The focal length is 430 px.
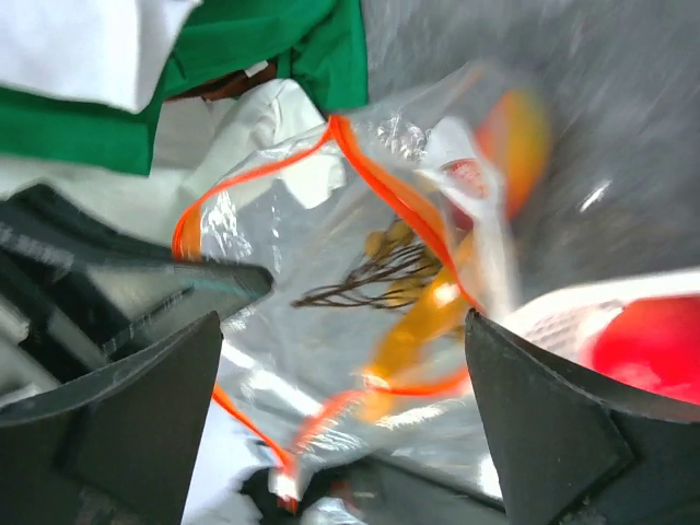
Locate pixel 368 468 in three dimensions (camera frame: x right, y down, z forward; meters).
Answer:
(0.026, 0.270, 0.560)

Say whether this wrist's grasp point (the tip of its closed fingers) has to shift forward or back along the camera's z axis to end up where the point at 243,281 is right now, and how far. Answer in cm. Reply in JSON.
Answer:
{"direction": "forward", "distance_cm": 5.3}

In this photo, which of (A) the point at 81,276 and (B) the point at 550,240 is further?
(B) the point at 550,240

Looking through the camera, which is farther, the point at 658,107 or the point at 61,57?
the point at 658,107

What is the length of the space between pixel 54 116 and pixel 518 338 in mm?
250

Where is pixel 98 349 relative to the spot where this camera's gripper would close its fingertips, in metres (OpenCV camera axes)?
(-0.111, 0.018, 0.043)

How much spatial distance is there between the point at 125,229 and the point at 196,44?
18.8cm

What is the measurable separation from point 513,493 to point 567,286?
0.247m

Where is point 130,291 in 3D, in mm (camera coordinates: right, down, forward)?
(-100, 13, 196)

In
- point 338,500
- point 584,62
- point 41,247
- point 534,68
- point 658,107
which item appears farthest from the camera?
point 338,500

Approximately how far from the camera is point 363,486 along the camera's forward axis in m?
0.571

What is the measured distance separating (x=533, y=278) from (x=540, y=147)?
0.100 m

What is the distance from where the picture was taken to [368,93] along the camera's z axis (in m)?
0.418

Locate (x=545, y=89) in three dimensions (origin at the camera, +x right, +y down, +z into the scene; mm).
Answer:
(139, -123, 298)

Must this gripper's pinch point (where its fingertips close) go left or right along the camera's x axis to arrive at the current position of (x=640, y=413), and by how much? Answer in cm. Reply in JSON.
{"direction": "right", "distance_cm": 4.6}

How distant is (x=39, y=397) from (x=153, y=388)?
0.072 ft

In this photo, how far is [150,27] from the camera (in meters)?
0.241

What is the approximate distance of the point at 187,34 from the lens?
31.6 cm

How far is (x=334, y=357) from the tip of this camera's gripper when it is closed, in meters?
0.424

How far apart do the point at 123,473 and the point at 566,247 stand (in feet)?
1.022

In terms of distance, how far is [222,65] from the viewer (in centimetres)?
36.1

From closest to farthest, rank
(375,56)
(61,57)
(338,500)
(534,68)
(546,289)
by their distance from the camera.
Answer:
(61,57) → (534,68) → (546,289) → (375,56) → (338,500)

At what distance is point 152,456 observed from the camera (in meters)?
0.094

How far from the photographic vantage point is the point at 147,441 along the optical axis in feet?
0.302

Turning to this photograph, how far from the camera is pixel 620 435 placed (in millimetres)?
64

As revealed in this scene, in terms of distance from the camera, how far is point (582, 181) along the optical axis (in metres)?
0.293

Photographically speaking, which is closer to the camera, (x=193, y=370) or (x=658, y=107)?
(x=193, y=370)
